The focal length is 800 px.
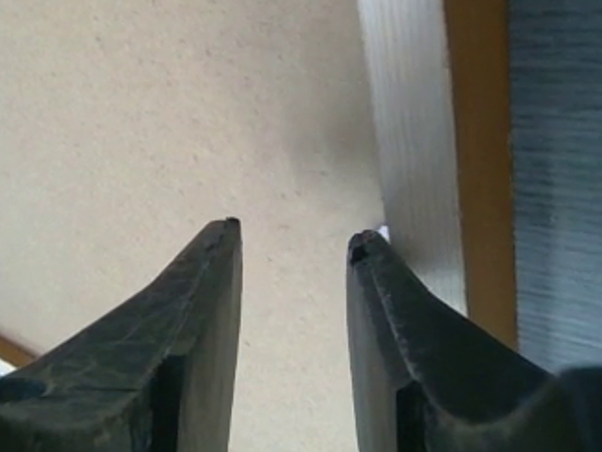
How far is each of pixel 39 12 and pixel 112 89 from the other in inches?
1.06

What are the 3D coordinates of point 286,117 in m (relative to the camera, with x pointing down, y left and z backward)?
(-0.023, 0.003, -0.164)

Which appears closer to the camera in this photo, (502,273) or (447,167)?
(447,167)

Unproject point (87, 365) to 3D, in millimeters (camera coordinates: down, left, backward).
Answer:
(14, 22, -84)

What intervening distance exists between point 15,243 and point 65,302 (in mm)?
27

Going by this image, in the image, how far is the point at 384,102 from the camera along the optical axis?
5.13 inches

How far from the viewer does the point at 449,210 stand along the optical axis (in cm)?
13.6

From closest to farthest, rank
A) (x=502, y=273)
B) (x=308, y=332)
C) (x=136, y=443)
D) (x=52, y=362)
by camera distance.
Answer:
(x=136, y=443) → (x=52, y=362) → (x=502, y=273) → (x=308, y=332)

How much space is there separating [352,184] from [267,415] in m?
0.10

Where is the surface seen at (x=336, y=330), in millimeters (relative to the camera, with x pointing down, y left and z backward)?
(25, -8, -197)

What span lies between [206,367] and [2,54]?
0.488 ft

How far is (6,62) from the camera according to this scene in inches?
8.61

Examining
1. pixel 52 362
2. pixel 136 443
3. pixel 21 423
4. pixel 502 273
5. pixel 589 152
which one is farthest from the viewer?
pixel 502 273

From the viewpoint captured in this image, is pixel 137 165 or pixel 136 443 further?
pixel 137 165

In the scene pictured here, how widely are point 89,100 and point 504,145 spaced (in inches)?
4.44

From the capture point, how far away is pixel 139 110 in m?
0.19

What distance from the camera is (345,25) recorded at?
141 millimetres

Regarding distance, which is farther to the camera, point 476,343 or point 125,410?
point 476,343

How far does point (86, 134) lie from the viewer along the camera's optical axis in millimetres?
216

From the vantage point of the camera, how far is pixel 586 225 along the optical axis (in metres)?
0.14

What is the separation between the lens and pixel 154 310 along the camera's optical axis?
103 millimetres

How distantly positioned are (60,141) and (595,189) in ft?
0.49

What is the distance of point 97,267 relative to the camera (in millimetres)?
256
